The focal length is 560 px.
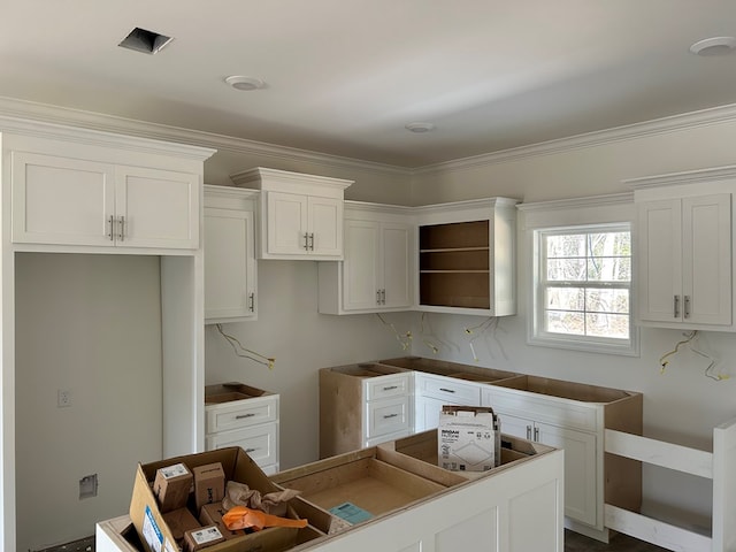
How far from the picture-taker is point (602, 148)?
13.1 ft

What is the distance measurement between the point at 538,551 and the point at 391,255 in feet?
9.19

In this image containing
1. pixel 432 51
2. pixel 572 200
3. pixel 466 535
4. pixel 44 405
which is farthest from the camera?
pixel 572 200

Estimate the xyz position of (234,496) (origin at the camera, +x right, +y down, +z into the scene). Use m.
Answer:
(-0.40, 0.66, 1.68)

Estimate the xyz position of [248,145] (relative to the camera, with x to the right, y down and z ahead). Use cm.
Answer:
(-90, -99, 424)

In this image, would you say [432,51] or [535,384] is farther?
[535,384]

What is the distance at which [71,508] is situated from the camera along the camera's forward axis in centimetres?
353

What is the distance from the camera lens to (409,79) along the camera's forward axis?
9.55 feet

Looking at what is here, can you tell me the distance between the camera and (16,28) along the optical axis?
89.9 inches

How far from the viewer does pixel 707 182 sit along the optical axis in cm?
314

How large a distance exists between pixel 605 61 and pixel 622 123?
123 centimetres

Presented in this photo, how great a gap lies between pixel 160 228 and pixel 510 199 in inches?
102

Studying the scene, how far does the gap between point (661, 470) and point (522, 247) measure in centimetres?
182

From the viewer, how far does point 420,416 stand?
457 cm

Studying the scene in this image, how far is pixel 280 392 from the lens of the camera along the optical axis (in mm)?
4445

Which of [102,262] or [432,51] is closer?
[432,51]

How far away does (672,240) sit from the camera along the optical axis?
10.9ft

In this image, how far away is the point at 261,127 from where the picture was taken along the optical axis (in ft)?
12.5

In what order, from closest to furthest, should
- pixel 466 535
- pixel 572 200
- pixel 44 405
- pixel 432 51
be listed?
pixel 466 535 → pixel 432 51 → pixel 44 405 → pixel 572 200

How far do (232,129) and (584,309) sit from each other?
112 inches

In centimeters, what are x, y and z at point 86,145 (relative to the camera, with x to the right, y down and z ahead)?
(-144, -67, 287)

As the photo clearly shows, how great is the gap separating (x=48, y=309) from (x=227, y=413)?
125cm
